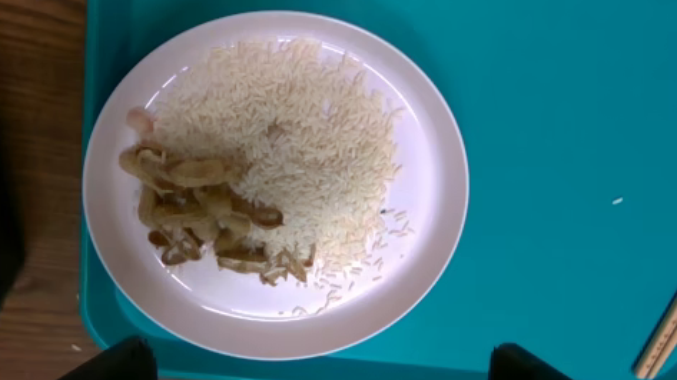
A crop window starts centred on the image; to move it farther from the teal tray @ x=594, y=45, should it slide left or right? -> left
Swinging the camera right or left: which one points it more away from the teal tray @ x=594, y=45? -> left
